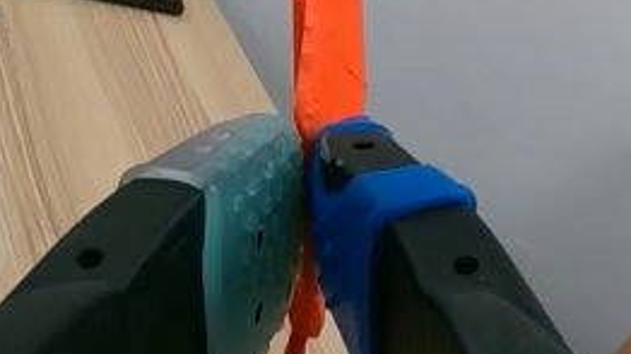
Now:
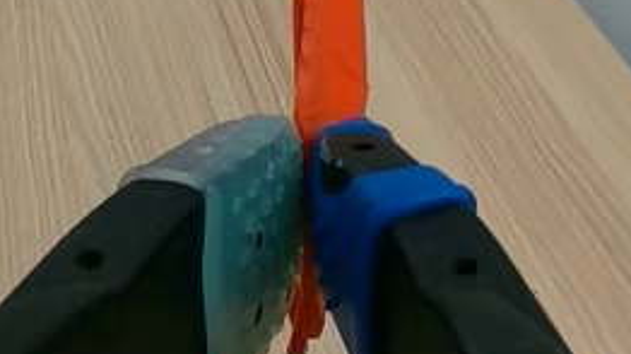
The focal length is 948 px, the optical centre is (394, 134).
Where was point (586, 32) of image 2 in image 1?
[248, 80]
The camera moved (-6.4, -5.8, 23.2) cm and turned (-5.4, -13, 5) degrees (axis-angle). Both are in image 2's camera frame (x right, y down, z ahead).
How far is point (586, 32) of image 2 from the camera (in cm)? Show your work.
Same point in image 1: (248, 80)
Lens distortion: small
Without the rotation = (248, 80) rotated by (5.4, 13, -5) degrees = (456, -6)
Disparity in x = 456 - 586 = -130 px
Pixels from centre = 456 - 394 = 62 px
Depth = (focal length * move right - pixels from centre * move ahead) / disparity = (948 * (-6.4) - 62 * 23.2) / (-130) = (-6067.2 - 1438.4) / (-130) = -7505.6 / (-130) = 57.7 cm
